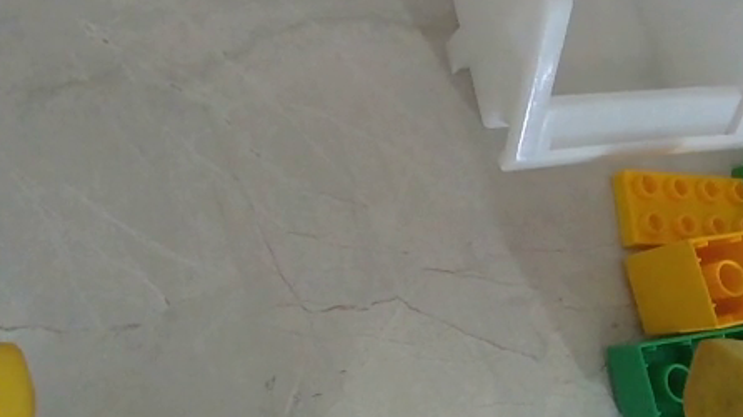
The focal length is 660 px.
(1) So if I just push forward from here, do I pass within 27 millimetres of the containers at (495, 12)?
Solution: No.
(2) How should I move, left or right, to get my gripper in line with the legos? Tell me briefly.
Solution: From what I can see, right.
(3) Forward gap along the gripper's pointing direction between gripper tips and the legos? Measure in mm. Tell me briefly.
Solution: Something like 127 millimetres.
